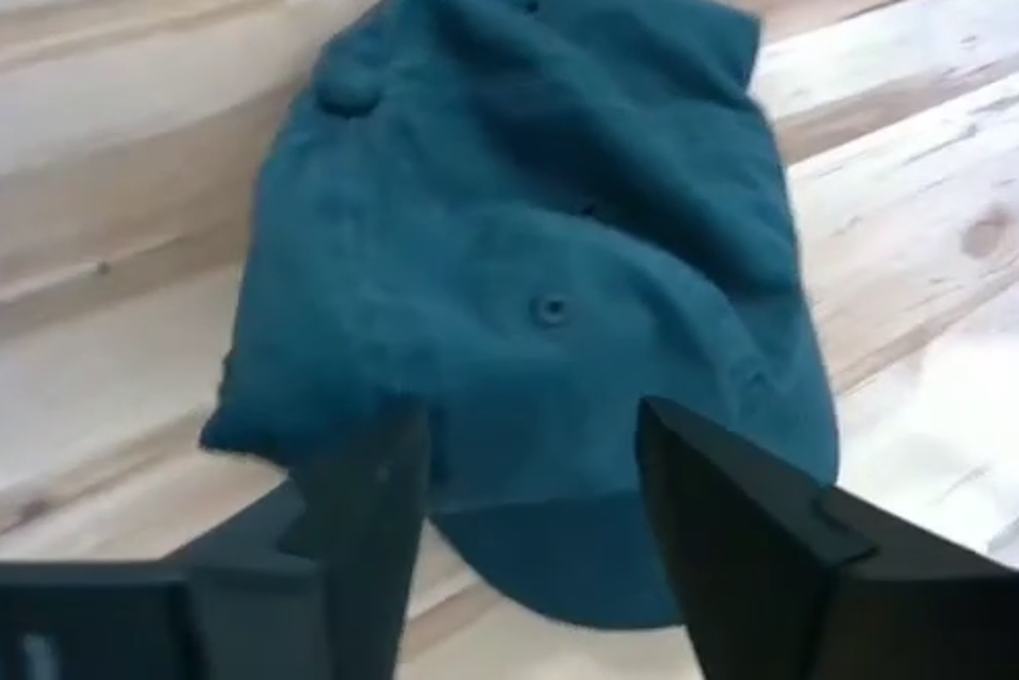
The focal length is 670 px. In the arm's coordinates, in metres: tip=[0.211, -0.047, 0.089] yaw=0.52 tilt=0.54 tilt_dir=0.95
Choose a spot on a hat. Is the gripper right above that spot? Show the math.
Hat: at (522, 268)
Going straight down, the gripper lands at: (480, 398)
Offset right in the picture ≈ 0.018 m
Offset up in the picture ≈ 0.023 m
Picture right, in the arm's axes = (cos(yaw), sin(yaw)) = (cos(0.52), sin(0.52)) = (0.868, 0.497)
Picture up, in the arm's axes = (-sin(yaw), cos(yaw)) = (-0.497, 0.868)
Move = offset right · picture right + offset up · picture up = 0.018 · (0.868, 0.497) + 0.023 · (-0.497, 0.868) = (0.004, 0.029) m
Goal = tip + move = (0.211, -0.047) + (0.004, 0.029) = (0.215, -0.018) m
Distance to move = √(0.004² + 0.029²) = 0.029 m
Lined up (within 0.02 m)? 0.029 ≥ 0.02, so no
